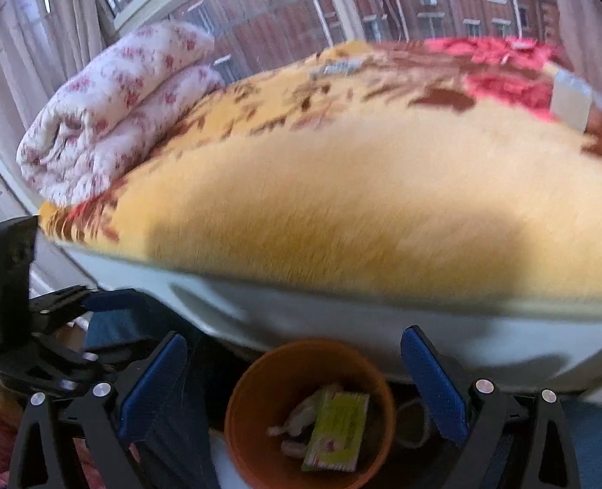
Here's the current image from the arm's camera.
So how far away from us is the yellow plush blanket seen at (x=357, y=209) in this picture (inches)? 6.4in
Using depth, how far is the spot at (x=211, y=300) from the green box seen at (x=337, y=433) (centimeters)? 31.0cm
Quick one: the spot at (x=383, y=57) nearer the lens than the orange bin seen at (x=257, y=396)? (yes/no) No
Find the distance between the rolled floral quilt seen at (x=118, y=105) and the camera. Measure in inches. 16.4in
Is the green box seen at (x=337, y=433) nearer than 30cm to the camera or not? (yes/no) No
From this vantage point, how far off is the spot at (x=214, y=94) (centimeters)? 64.8cm
